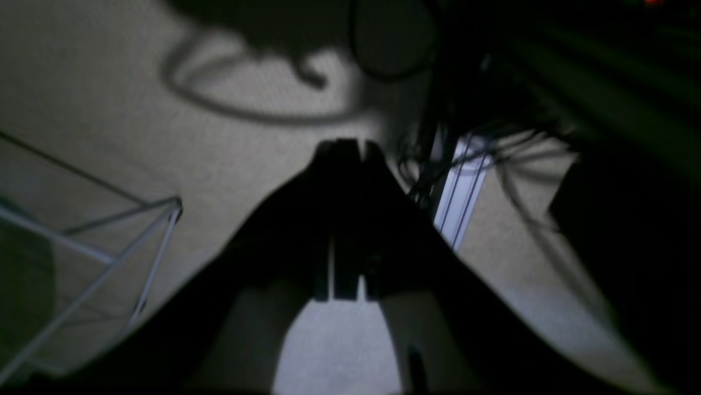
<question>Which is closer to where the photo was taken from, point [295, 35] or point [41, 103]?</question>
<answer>point [295, 35]</answer>
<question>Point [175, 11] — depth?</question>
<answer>0.558 metres</answer>
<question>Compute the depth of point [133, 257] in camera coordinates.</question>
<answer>0.799 metres</answer>
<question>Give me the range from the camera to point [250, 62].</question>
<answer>0.581 metres</answer>
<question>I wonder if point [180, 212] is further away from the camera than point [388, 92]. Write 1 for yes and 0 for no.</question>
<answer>1</answer>
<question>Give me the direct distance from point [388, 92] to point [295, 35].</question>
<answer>0.163 metres</answer>
